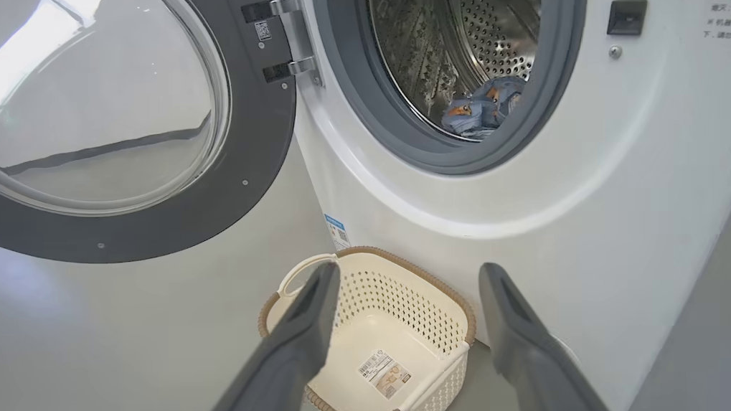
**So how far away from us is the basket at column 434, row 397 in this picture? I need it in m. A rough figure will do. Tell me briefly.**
Approximately 0.36 m.

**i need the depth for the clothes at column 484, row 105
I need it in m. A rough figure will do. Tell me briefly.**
0.46 m.

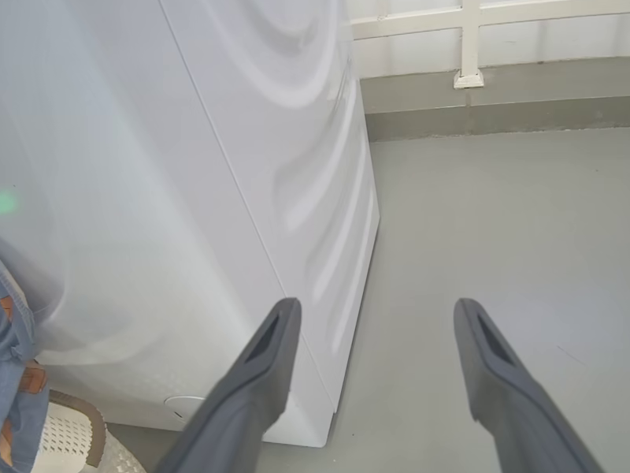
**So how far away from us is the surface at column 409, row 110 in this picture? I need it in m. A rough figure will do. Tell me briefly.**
Approximately 0.86 m.

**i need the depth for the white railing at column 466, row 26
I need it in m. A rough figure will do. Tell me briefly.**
0.79 m.

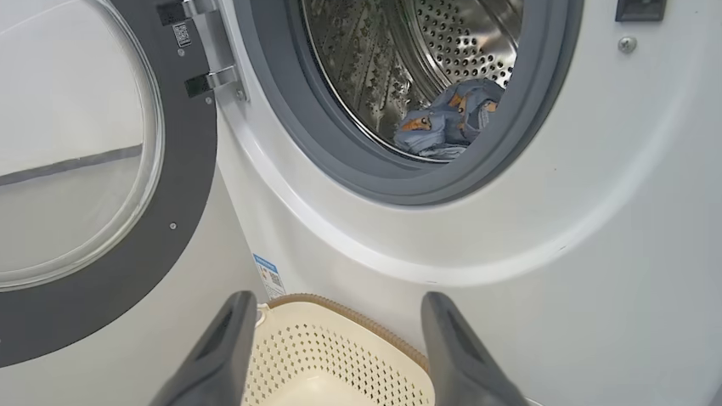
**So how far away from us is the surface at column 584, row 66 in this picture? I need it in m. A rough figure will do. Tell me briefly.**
Approximately 0.26 m.

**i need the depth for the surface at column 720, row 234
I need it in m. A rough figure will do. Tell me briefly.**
0.23 m.

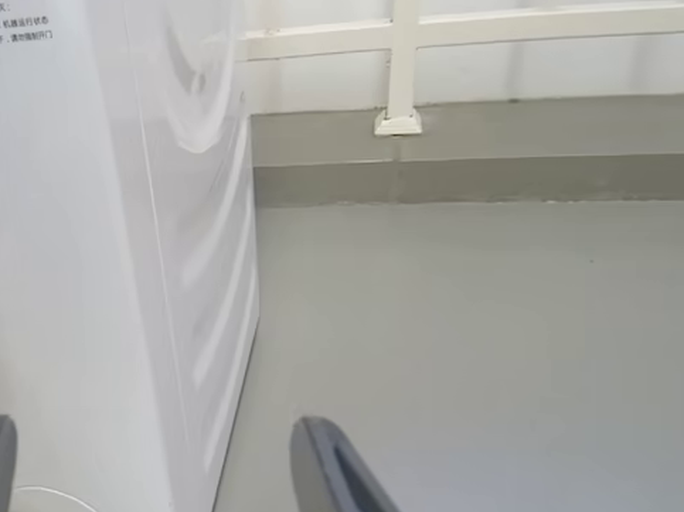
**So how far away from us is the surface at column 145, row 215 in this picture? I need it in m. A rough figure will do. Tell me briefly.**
Approximately 0.39 m.

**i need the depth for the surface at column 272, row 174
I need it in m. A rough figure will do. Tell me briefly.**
1.11 m.

